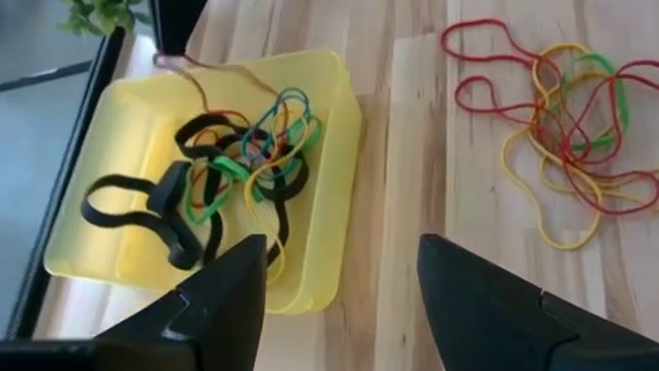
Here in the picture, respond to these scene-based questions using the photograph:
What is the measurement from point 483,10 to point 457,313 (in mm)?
320

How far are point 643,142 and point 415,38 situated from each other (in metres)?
0.179

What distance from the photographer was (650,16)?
0.289 m

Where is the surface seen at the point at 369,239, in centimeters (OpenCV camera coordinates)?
(2.8, 3.8, 31.4)

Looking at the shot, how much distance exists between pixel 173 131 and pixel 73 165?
137 millimetres

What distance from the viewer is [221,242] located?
0.362m

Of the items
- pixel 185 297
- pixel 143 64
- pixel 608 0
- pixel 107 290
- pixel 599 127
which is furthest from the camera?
pixel 143 64

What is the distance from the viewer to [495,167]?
0.295 metres

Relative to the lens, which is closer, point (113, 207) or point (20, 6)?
point (113, 207)

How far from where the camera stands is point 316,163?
35.3 cm

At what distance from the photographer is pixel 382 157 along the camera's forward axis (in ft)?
1.096

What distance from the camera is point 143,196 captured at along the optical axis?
42.0cm

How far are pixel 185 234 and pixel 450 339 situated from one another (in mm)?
322

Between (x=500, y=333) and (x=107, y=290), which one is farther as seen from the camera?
(x=107, y=290)

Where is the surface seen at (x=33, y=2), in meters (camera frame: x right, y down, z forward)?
(-2.090, -1.291, 2.946)

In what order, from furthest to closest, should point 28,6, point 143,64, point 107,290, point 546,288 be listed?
point 28,6 → point 143,64 → point 107,290 → point 546,288

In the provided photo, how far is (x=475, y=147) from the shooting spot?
1.004 ft

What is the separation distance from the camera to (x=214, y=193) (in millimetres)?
377

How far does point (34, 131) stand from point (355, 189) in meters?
2.619

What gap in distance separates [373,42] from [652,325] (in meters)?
0.277

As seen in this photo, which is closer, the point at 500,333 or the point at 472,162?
the point at 500,333

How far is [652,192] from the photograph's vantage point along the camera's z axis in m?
0.253

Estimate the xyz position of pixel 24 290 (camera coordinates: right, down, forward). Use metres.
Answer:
(-0.314, 0.108, 0.433)
